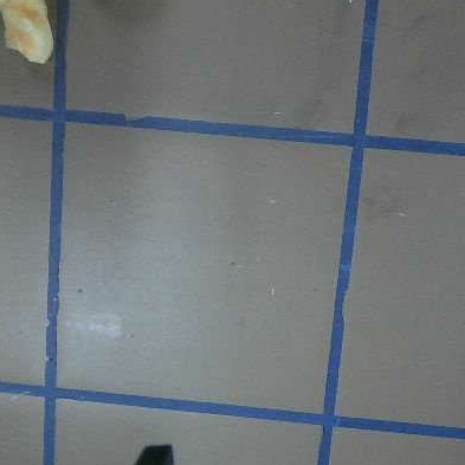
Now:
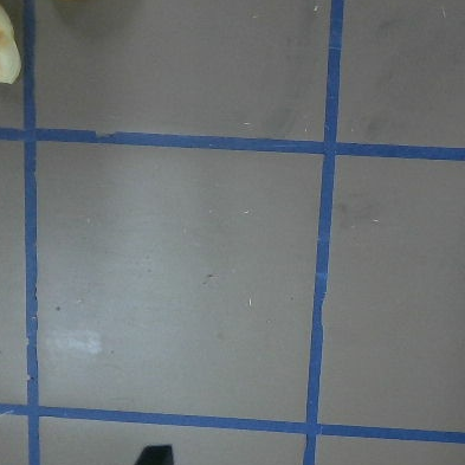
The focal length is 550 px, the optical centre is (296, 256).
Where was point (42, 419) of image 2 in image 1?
[58, 401]
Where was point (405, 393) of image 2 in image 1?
[423, 388]
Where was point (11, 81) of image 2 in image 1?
[43, 61]
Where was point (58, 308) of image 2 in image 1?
[80, 290]
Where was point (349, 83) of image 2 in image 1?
[381, 76]
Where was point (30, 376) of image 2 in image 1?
[48, 358]
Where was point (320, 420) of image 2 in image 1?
[337, 412]
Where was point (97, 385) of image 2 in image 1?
[116, 369]
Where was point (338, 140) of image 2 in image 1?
[368, 133]
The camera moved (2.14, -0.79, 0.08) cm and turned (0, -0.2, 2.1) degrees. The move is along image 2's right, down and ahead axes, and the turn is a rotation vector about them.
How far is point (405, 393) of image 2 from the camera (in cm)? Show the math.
Match in image 1: (423, 388)
Lens distortion: small
Corrected for the turn = (423, 388) rotated by (0, 0.2, -2.1) degrees = (430, 383)
Disparity in x = 430 - 405 = 25 px
Pixels from centre = 430 - 296 = 134 px
Depth = (focal length * move right - pixels from centre * move ahead) / disparity = (550 * 2.14 - 134 * 0.08) / 25 = (1177 - 10.72) / 25 = 1166.28 / 25 = 46.7 cm
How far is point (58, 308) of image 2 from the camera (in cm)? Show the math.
Match in image 1: (80, 290)
Lens distortion: small
Corrected for the turn = (80, 290) rotated by (0, 0.2, -2.1) degrees = (84, 298)
Disparity in x = 84 - 58 = 26 px
Pixels from centre = 84 - 296 = -212 px
Depth = (focal length * move right - pixels from centre * move ahead) / disparity = (550 * 2.14 - (-212) * 0.08) / 26 = (1177 - (-16.96)) / 26 = 1193.96 / 26 = 45.9 cm
